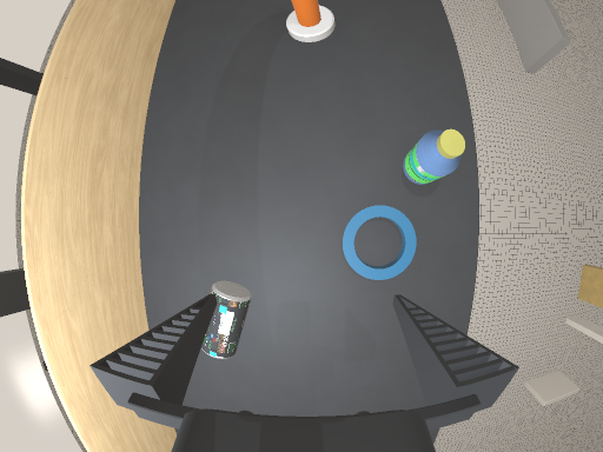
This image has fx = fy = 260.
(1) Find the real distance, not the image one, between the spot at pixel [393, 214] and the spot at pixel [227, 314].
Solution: 28.7 centimeters
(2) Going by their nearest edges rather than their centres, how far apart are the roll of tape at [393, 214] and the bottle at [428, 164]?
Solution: 5.2 centimeters
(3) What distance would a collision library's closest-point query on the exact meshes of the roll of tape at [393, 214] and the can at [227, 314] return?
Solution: 16.1 centimeters
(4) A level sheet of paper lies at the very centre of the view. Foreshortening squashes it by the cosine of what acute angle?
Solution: 11°
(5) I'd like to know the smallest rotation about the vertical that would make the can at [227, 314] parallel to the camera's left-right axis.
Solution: 72°
